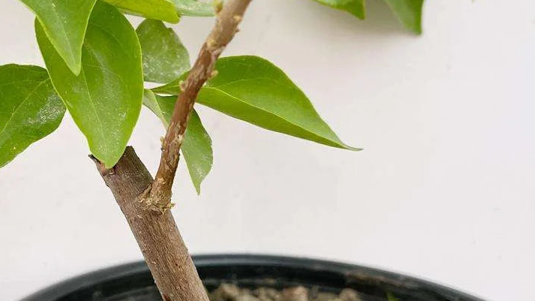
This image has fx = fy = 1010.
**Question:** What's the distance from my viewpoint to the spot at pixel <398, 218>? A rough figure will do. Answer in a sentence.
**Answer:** From where the picture was taken, the spot at pixel <398, 218> is about 0.51 m away.

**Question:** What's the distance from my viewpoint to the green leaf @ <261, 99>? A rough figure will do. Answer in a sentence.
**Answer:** From where the picture was taken, the green leaf @ <261, 99> is about 0.29 m away.

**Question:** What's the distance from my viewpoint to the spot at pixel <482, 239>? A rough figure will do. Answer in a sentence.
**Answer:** From where the picture was taken, the spot at pixel <482, 239> is about 0.51 m away.

